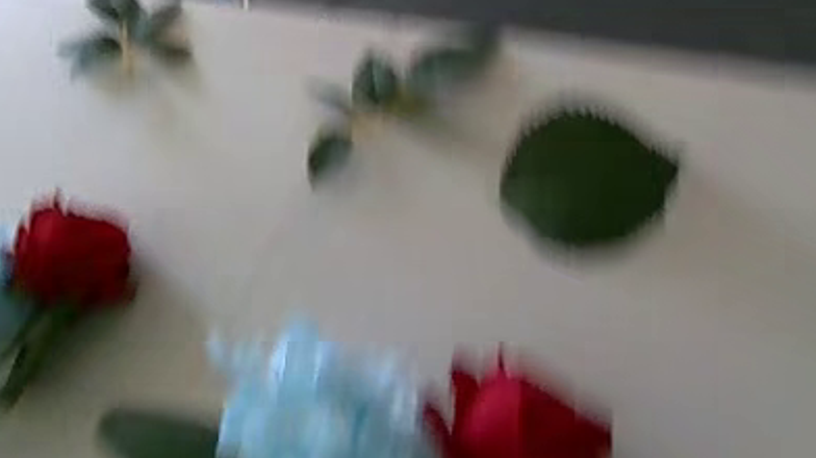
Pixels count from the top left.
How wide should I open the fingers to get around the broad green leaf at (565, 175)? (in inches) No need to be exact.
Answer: 3 inches.
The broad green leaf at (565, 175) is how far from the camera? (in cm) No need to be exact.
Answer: 46 centimeters.
